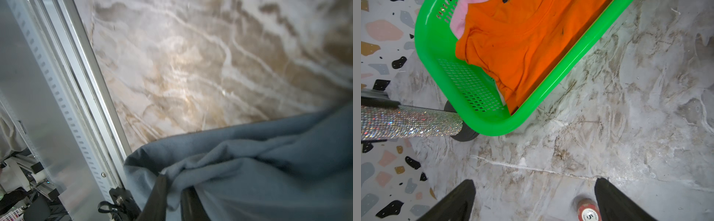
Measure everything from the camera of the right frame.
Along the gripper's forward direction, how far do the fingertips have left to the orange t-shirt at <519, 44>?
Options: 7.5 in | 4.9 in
7.5 in
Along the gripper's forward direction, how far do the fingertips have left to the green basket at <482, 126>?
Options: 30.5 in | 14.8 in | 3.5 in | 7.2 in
3.5 in
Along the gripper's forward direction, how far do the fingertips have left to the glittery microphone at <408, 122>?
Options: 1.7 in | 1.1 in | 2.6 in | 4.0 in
2.6 in
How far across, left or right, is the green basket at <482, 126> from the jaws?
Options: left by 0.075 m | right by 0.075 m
left by 0.075 m
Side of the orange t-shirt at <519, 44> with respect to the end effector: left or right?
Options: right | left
left
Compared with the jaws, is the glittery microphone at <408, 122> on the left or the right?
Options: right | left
left
